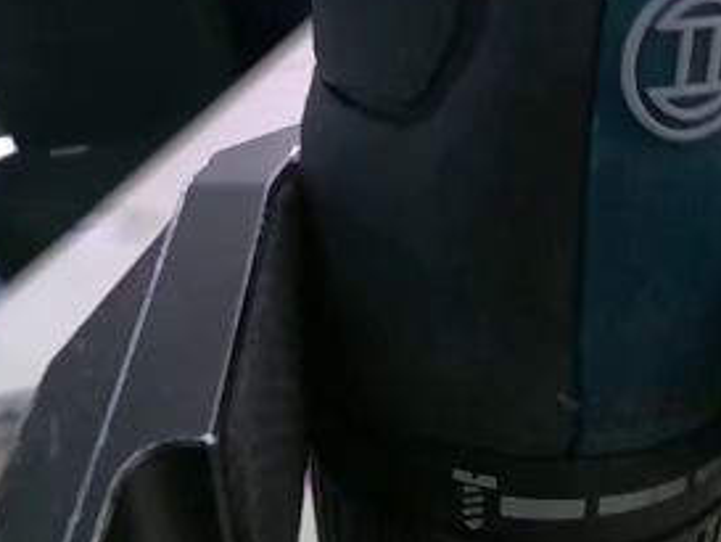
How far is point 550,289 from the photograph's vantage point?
0.233ft

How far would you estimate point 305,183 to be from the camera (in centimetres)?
8.2

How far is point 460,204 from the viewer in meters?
0.070

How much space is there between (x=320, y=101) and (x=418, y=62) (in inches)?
0.46

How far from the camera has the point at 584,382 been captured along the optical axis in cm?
7.4

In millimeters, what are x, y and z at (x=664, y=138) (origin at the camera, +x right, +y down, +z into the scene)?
(20, -9, 67)

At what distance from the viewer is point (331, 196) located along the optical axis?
78 millimetres

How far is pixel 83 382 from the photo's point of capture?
0.065 meters

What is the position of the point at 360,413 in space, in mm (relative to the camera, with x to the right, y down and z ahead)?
(0, 11, 84)

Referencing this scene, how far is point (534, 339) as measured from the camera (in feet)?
0.239

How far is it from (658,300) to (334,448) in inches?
1.21

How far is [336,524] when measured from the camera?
9.5cm

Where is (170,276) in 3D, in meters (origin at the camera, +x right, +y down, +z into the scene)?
(-0.013, 0.000, 0.072)

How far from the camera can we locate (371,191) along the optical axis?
74 millimetres

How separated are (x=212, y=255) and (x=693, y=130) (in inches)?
1.31
